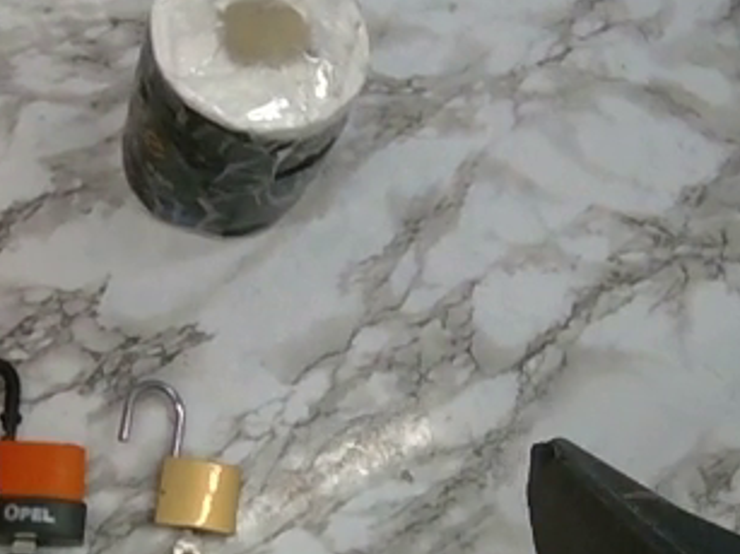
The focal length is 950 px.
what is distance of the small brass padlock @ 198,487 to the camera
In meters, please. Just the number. 0.410
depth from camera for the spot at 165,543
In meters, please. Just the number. 0.411
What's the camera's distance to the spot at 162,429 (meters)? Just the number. 0.431
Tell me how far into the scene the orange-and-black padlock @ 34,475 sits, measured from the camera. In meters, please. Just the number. 0.384
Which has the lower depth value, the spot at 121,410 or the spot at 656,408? spot at 121,410
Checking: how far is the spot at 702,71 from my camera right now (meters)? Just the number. 0.649
